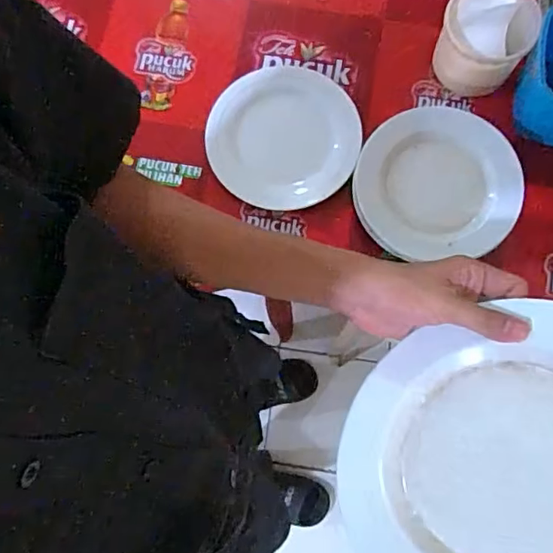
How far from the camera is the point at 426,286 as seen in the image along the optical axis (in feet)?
1.319

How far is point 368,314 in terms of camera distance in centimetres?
42.5

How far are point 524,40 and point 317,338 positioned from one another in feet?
3.032

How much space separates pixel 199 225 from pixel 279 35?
0.531 meters

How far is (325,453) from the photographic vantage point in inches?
55.83

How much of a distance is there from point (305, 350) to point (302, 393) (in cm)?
12.0

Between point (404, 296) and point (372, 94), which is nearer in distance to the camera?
point (404, 296)

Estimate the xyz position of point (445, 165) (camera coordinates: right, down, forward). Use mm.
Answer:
(233, -154, 730)

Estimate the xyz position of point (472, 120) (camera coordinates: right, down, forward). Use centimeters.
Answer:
(26.9, -21.4, 71.9)

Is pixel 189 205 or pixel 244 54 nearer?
pixel 189 205

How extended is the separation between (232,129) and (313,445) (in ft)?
3.106

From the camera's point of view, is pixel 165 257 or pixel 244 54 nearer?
pixel 165 257

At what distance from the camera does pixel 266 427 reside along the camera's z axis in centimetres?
142.9

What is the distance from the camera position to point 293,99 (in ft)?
2.541

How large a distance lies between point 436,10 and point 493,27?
11.8cm

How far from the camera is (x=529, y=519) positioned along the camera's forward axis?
1.069ft

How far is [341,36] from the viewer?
2.788ft

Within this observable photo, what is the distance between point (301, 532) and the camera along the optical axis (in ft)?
4.536

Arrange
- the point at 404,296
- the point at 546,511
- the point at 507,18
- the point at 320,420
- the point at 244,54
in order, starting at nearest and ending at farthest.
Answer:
the point at 546,511
the point at 404,296
the point at 507,18
the point at 244,54
the point at 320,420

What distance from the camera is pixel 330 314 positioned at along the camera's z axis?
150.6 centimetres

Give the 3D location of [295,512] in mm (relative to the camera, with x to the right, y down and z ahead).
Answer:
(49, 608, 1391)

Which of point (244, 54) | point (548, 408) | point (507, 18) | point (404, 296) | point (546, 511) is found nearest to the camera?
point (546, 511)

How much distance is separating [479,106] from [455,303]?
21.44 inches
